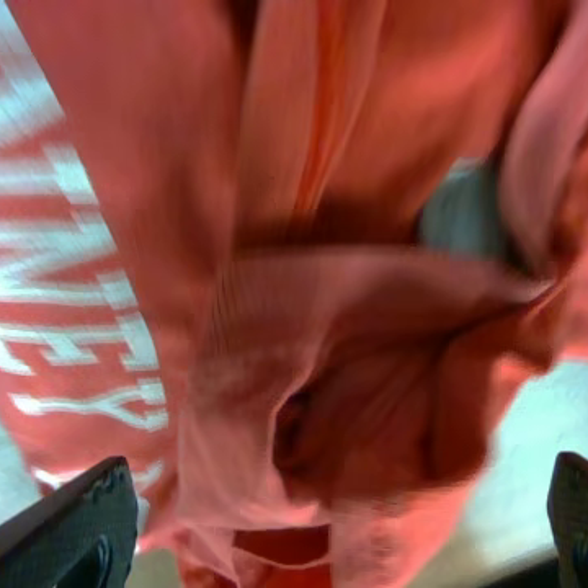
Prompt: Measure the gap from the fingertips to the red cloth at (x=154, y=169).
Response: 10.1cm

